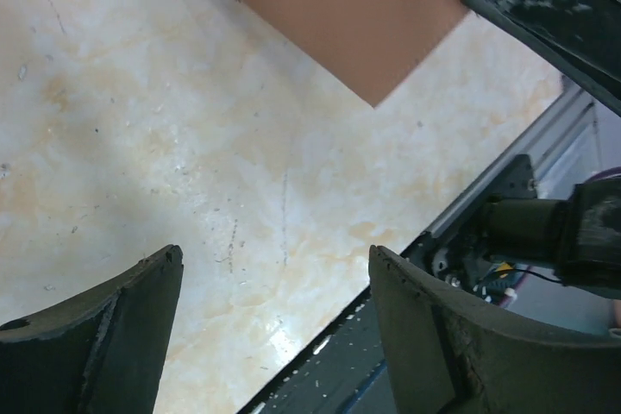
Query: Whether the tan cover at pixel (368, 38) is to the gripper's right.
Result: Yes.
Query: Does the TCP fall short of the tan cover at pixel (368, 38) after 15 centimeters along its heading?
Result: No.
